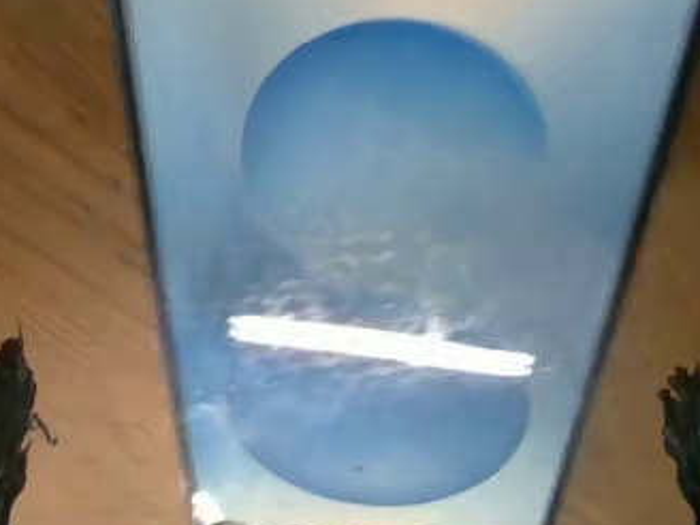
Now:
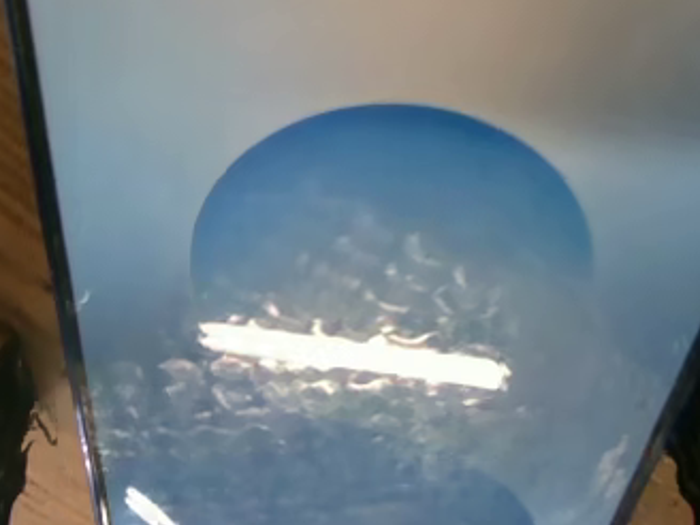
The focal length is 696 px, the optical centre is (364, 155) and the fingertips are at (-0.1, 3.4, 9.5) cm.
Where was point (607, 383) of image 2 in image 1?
[569, 253]
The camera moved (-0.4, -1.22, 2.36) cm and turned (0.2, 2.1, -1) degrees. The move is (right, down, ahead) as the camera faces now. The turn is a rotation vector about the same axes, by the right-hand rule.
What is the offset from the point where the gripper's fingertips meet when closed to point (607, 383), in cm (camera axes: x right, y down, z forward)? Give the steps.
Match in image 1: (569, 253)
Lens distortion: small
Without the rotation = (569, 253) rotated by (-0.2, -2.1, 1) degrees = (540, 258)
Disparity in y = 258 - 383 = -125 px
Pixels from centre = 258 - 155 = 103 px
Depth = (focal length * move down - pixels from centre * move ahead) / disparity = (696 * (-1.22) - 103 * 2.36) / (-125) = (-849.12 - 243.08) / (-125) = -1092.2 / (-125) = 8.7 cm
Right of the camera = (x - centre x) * depth / focal length = (607 - 364) * 8.7 / 696 = 3.0 cm
Down from the camera = (y - centre y) * depth / focal length = (383 - 155) * 8.7 / 696 = 2.9 cm
From the fingertips = (right, down, depth) - fingertips = (3.0, 2.9, 8.7) - (-0.1, 3.4, 9.5) = (3.1, -0.5, -0.8) cm
Would the fingertips close on that exact spot? maybe
